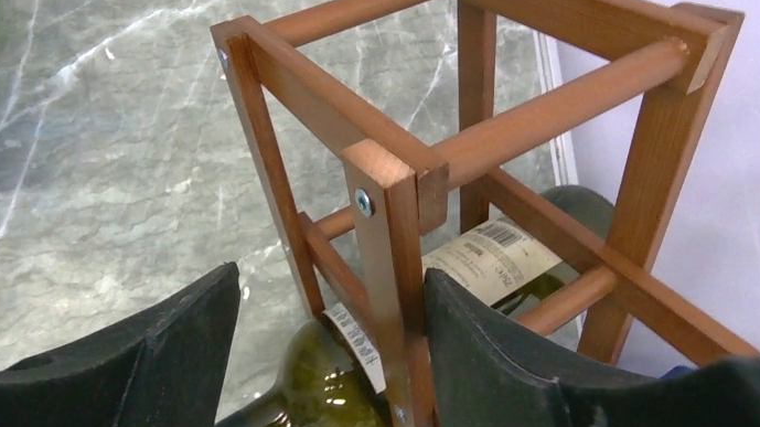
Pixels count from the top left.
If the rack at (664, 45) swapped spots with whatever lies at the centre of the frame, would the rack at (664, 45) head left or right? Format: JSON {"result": "left"}
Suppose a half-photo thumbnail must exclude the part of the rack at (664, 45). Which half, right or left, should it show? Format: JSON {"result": "left"}
